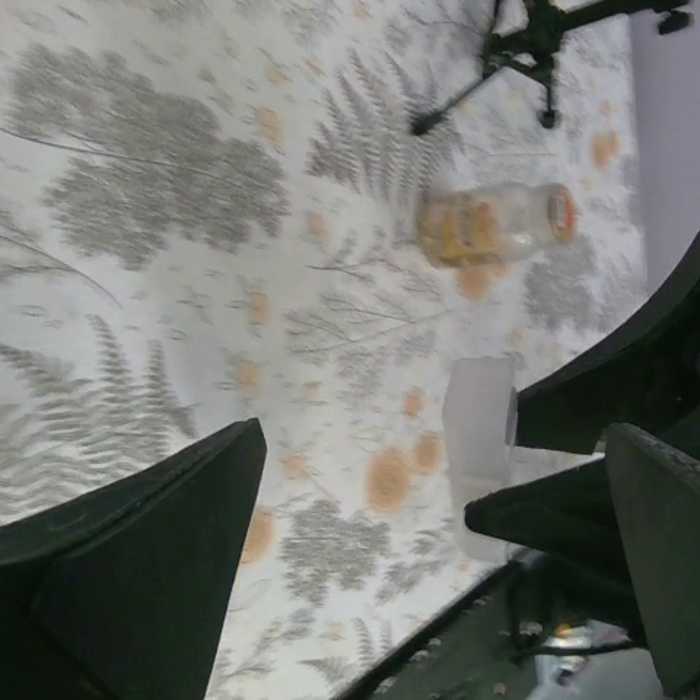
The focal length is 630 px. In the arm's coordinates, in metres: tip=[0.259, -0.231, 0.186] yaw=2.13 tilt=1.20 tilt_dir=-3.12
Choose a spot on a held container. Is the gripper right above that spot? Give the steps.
Held container: pixel (479, 438)
Spot straight below the gripper: (89, 415)
Offset right in the picture ≈ 0.065 m
Offset up in the picture ≈ -0.006 m
Picture right, in the arm's axes = (cos(yaw), sin(yaw)) = (cos(2.13), sin(2.13)) = (-0.531, 0.848)
Picture up, in the arm's axes = (-sin(yaw), cos(yaw)) = (-0.848, -0.531)
Move = offset right × picture right + offset up × picture up = 0.065 × (-0.531, 0.848) + (-0.006) × (-0.848, -0.531) = (-0.029, 0.058) m
Goal = tip + move = (0.259, -0.231) + (-0.029, 0.058) = (0.230, -0.173) m
Distance to move = √((-0.029)² + 0.058²) = 0.065 m
Lined up (within 0.02 m)? 0.065 ≥ 0.02, so no
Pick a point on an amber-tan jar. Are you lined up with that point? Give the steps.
Amber-tan jar: pixel (493, 226)
Spot straight below the gripper: (89, 415)
Offset right in the picture ≈ 0.211 m
Offset up in the picture ≈ 0.112 m
Picture right, in the arm's axes = (cos(yaw), sin(yaw)) = (cos(2.13), sin(2.13)) = (-0.531, 0.848)
Picture up, in the arm's axes = (-sin(yaw), cos(yaw)) = (-0.848, -0.531)
Move = offset right × picture right + offset up × picture up = 0.211 × (-0.531, 0.848) + 0.112 × (-0.848, -0.531) = (-0.207, 0.119) m
Goal = tip + move = (0.259, -0.231) + (-0.207, 0.119) = (0.052, -0.112) m
Distance to move = √((-0.207)² + 0.119²) = 0.239 m
Lined up (within 0.02 m)? 0.239 ≥ 0.02, so no
